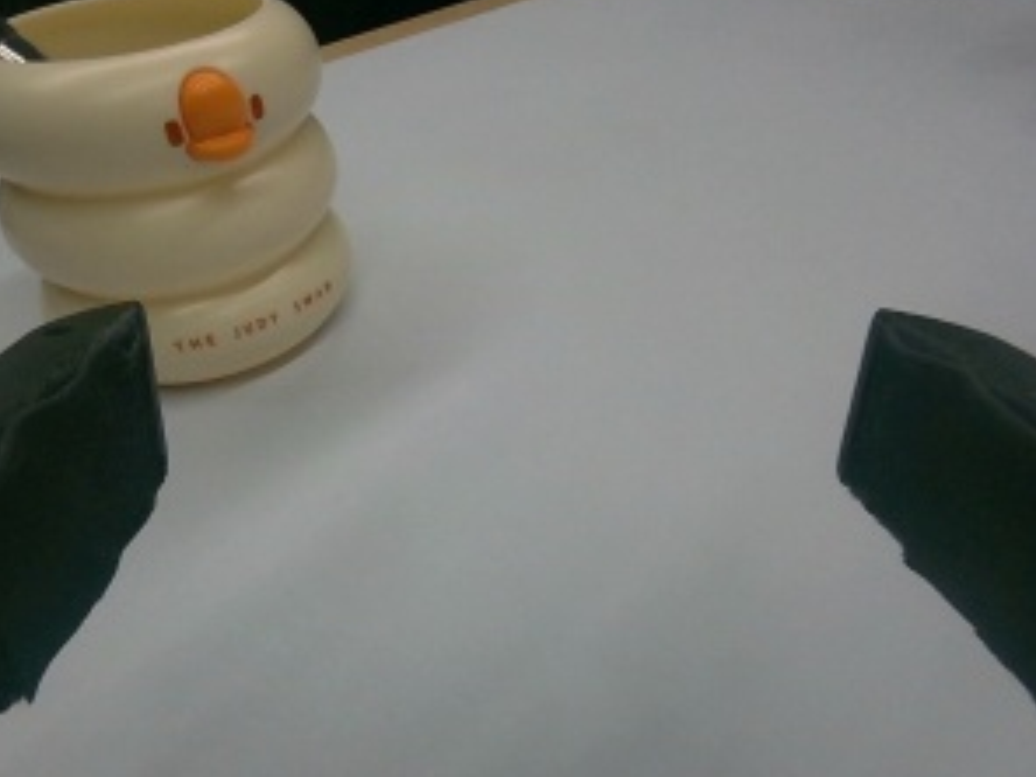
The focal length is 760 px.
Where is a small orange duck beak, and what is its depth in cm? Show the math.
Pixel: (215, 131)
Endpoints: (203, 158), (226, 77)
Size in the image = sqrt((226 - 203)^2 + (158 - 77)^2) = 84 px
Actual size ≈ 2.1 cm
Distance = focal length * actual size / size in the image = 760 * 2.1 / 84 = 19.0 cm
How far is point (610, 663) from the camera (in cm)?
15.9
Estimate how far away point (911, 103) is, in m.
0.395
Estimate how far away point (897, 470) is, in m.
0.083
